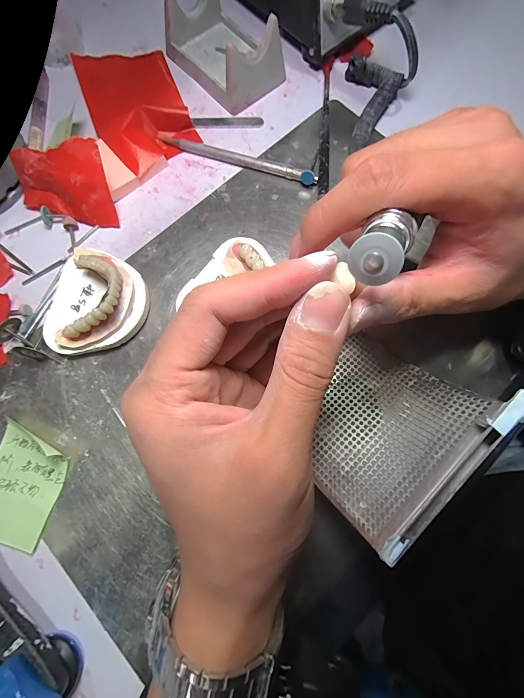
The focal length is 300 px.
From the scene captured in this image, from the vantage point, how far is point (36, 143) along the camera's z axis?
25.6 centimetres

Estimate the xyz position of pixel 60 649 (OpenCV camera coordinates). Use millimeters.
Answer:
(-113, 169, 169)

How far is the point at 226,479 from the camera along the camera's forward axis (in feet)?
0.303

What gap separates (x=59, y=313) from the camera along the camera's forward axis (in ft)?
0.705

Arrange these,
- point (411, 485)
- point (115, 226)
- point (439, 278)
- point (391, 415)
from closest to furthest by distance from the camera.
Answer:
1. point (439, 278)
2. point (411, 485)
3. point (391, 415)
4. point (115, 226)

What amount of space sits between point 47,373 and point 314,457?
19.4 centimetres

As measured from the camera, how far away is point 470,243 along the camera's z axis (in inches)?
4.64

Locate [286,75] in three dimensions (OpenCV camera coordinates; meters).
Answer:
(0.024, -0.259, 0.284)

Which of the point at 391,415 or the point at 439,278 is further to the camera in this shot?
the point at 391,415

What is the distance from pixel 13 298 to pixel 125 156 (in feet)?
0.472

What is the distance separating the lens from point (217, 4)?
0.274 meters

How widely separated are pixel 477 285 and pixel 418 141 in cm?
6.1

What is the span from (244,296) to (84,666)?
9.34 inches

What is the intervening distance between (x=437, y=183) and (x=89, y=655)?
294 mm

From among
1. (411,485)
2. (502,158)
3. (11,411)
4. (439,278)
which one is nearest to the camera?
(502,158)

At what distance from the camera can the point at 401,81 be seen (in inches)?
10.15

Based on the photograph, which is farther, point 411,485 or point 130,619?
point 130,619

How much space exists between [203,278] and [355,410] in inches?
5.45

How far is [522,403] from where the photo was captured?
5.28 inches

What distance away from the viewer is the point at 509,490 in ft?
1.083

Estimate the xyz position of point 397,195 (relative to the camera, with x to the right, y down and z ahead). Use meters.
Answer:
(0.046, -0.052, 0.101)

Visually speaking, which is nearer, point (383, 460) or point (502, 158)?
point (502, 158)

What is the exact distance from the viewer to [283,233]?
0.785 feet
